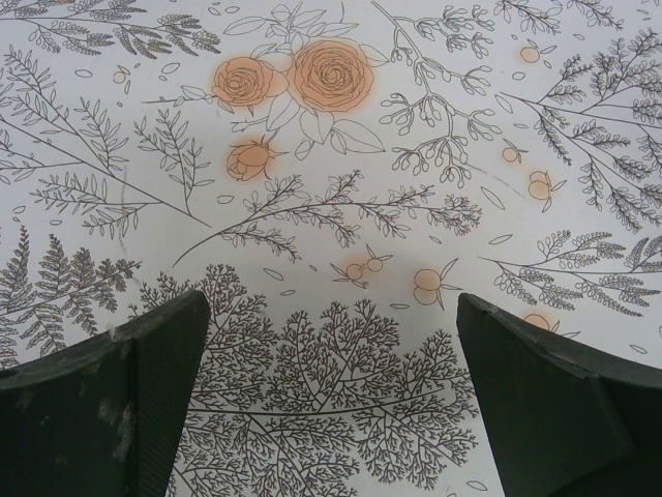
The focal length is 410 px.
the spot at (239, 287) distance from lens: 16.6 cm
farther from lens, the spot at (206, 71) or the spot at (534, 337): the spot at (206, 71)
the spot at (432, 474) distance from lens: 15.2 cm
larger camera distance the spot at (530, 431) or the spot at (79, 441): the spot at (530, 431)
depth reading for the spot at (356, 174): 17.8 cm
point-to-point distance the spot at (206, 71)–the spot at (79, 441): 16.6 cm
